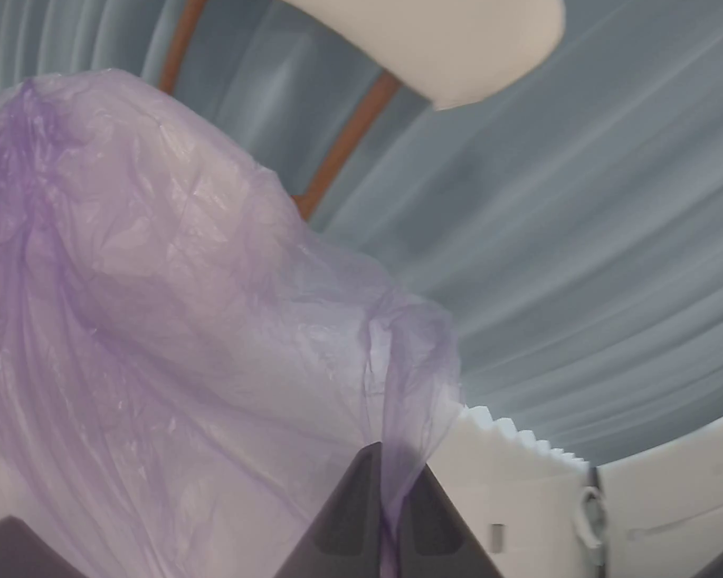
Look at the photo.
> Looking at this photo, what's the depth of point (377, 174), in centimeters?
41.3
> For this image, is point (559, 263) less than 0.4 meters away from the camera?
No
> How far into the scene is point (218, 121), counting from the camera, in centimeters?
42.3
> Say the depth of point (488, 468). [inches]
34.4
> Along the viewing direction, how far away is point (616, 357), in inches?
23.8
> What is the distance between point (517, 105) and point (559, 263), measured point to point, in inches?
13.2
